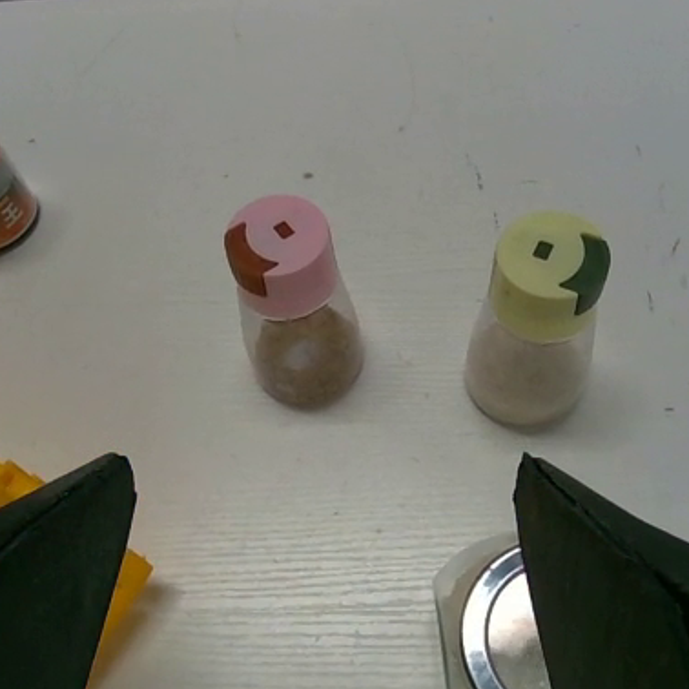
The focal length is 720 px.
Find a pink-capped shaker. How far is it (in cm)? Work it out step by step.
Pixel: (301, 329)
Endpoints: (241, 317), (344, 286)
Apparent span = √((344 − 241)² + (317 − 286)²) = 108 px
Actual span ≈ 5.1 cm
Distance from the camera = focal length × actual span ÷ apparent span = 720 × 5.1 ÷ 108 = 34.0 cm
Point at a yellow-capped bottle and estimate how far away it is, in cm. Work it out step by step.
Pixel: (531, 347)
Endpoints: (484, 306), (592, 333)
Apparent span = √((592 − 484)² + (333 − 306)²) = 111 px
Actual span ≈ 4.9 cm
Distance from the camera = focal length × actual span ÷ apparent span = 720 × 4.9 ÷ 111 = 31.8 cm
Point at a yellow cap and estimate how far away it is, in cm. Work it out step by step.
Pixel: (553, 257)
Endpoints: (532, 339), (564, 213)
Apparent span = √((564 − 532)² + (339 − 213)²) = 130 px
Actual span ≈ 5.5 cm
Distance from the camera = focal length × actual span ÷ apparent span = 720 × 5.5 ÷ 130 = 30.5 cm
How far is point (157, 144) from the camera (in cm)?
49.8
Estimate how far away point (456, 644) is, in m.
0.23
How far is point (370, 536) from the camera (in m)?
0.36
